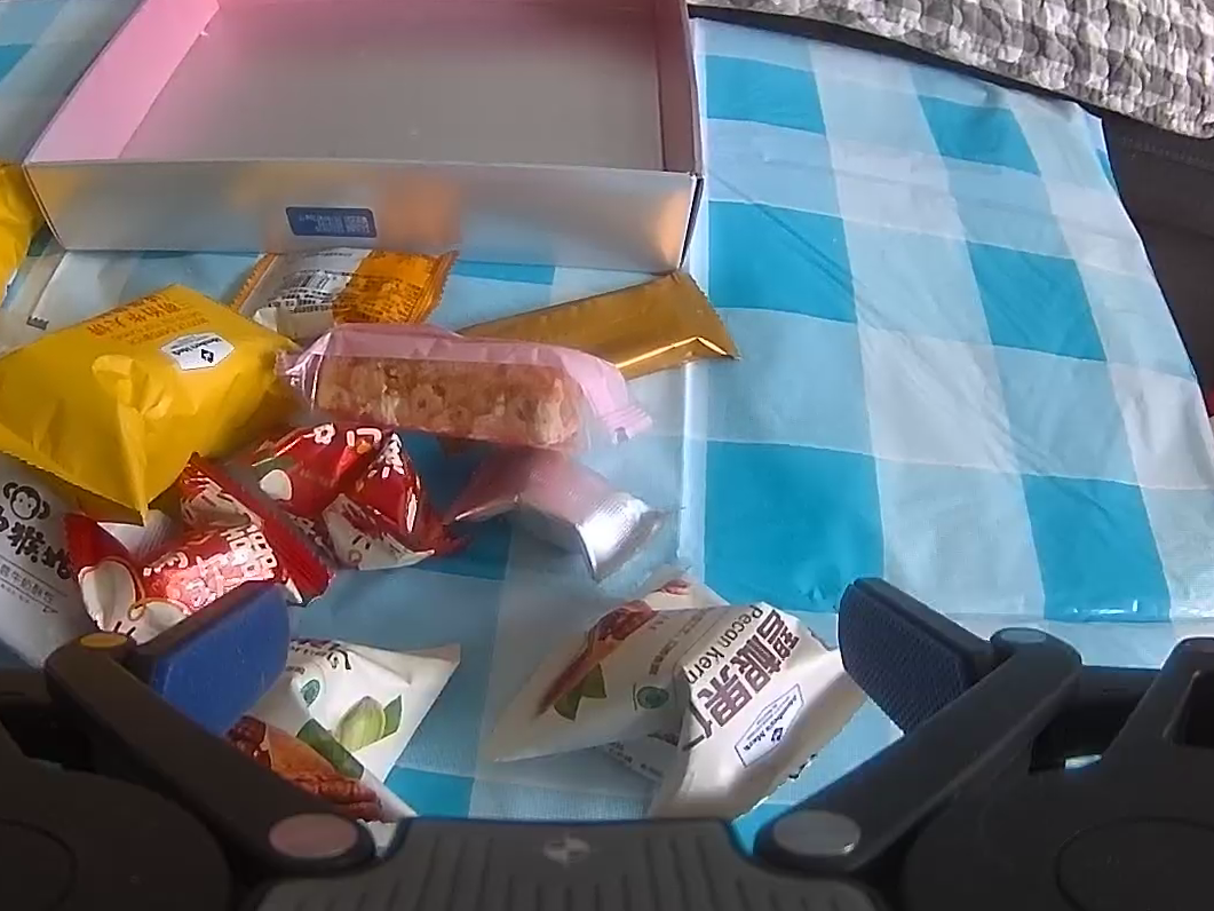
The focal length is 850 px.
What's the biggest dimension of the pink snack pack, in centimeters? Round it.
It's 10 cm long.

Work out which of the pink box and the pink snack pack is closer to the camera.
The pink snack pack, by the look of it.

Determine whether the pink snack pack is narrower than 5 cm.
Yep

